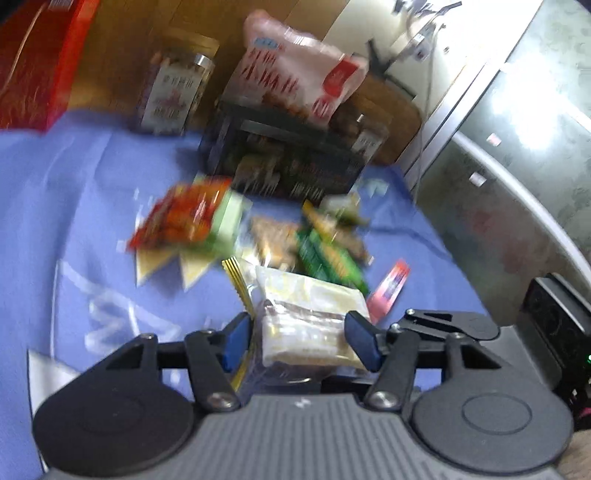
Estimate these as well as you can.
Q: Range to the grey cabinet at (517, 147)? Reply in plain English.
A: The distance between the lens and the grey cabinet at (517, 147) is 47.8 cm.
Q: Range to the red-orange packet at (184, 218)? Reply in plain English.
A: The distance between the lens and the red-orange packet at (184, 218) is 19.1 cm.
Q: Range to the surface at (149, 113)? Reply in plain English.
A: The distance between the lens and the surface at (149, 113) is 29.4 cm.
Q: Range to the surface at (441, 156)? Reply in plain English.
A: The distance between the lens and the surface at (441, 156) is 64.9 cm.
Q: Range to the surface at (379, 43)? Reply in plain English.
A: The distance between the lens and the surface at (379, 43) is 43.3 cm.
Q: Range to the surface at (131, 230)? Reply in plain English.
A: The distance between the lens and the surface at (131, 230) is 18.8 cm.
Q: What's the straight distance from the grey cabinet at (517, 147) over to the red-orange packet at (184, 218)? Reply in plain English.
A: Measured in 3D, the distance from the grey cabinet at (517, 147) to the red-orange packet at (184, 218) is 71.3 cm.
